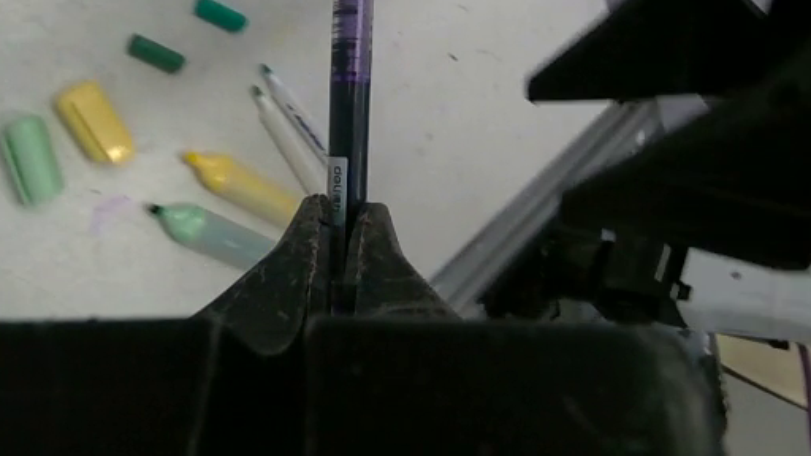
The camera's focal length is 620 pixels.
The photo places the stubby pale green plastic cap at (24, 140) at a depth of 303 mm.
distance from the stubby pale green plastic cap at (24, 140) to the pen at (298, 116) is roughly 169 mm
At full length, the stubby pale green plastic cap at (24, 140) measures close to 43 mm.
